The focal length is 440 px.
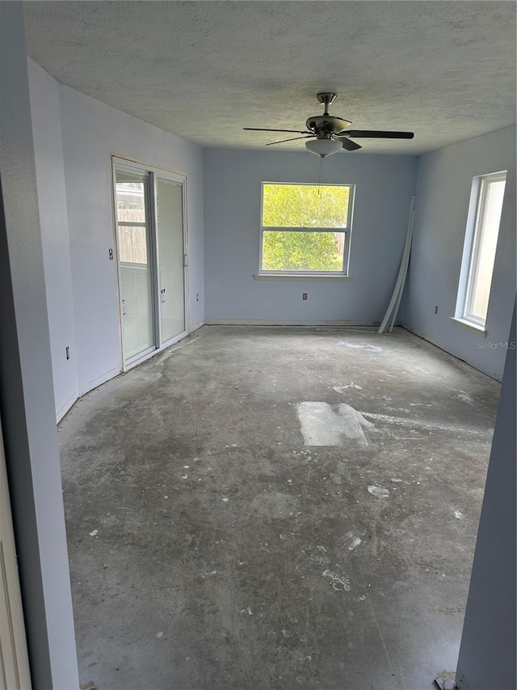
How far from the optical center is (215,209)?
6.37 meters

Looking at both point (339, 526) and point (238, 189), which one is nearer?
point (339, 526)

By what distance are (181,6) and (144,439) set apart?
252cm

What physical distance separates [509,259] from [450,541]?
3.13m

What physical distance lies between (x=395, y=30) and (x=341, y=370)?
10.3ft

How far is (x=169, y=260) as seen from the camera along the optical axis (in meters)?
5.27

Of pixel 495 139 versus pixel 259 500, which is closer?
pixel 259 500

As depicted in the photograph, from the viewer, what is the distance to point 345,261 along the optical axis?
21.8 feet

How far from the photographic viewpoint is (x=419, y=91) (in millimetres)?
3217

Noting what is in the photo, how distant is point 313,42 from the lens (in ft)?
7.73

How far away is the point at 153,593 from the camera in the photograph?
1821mm

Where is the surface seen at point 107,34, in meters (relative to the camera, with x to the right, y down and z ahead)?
(-0.80, -1.63, 2.31)

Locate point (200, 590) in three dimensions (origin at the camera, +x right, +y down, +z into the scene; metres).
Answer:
(-0.24, 1.03, 1.84)

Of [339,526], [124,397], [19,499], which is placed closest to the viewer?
[19,499]

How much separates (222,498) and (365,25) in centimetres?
254

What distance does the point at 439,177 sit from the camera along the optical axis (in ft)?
18.6

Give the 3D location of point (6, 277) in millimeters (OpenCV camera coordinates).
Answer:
(-507, -136, 882)

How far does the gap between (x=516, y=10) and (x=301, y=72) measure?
1.27m

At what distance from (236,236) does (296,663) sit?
18.5 ft

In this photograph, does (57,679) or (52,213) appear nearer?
(57,679)

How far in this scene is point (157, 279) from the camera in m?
4.91

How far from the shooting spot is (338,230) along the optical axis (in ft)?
21.3

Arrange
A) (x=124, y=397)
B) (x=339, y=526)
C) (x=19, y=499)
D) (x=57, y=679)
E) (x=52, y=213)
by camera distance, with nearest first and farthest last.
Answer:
(x=19, y=499), (x=57, y=679), (x=339, y=526), (x=52, y=213), (x=124, y=397)
